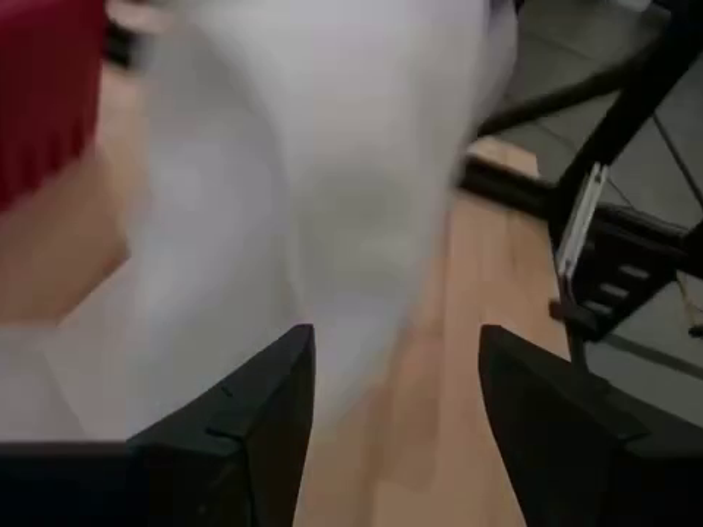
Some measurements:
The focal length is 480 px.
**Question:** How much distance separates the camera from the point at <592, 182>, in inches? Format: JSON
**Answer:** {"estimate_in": 24.4}

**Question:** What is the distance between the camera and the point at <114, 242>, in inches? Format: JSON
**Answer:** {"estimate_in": 17.8}

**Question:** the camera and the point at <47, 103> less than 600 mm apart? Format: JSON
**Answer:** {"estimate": true}

